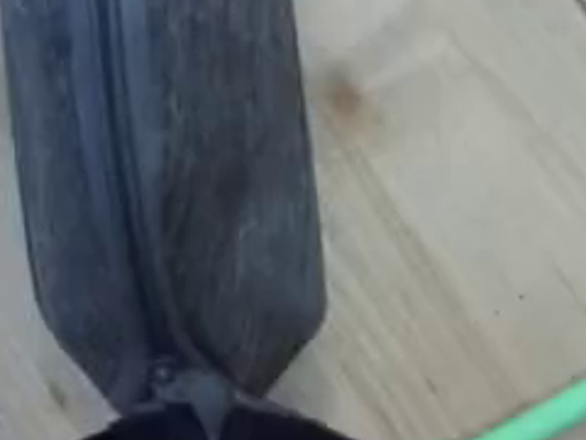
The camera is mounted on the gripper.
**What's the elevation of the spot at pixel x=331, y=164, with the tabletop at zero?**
It's 0 millimeters up.

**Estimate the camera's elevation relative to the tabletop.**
The camera is at 266 millimeters.

